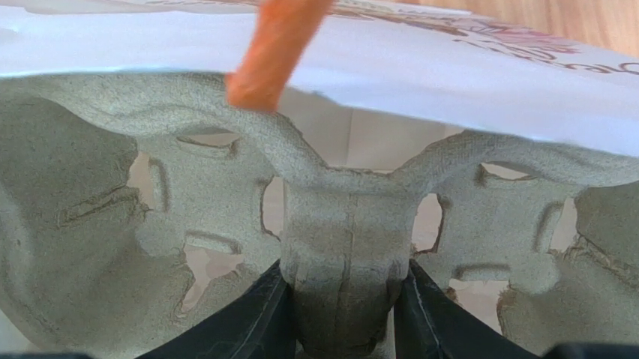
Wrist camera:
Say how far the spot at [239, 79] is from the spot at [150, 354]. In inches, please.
Roughly 2.1 in
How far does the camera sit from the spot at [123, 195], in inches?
Roughly 6.2 in
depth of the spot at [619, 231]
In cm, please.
Roughly 13.9 cm
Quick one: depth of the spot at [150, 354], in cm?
Roughly 7.4 cm
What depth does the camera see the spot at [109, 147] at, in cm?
Roughly 14.8 cm
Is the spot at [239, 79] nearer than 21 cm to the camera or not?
Yep
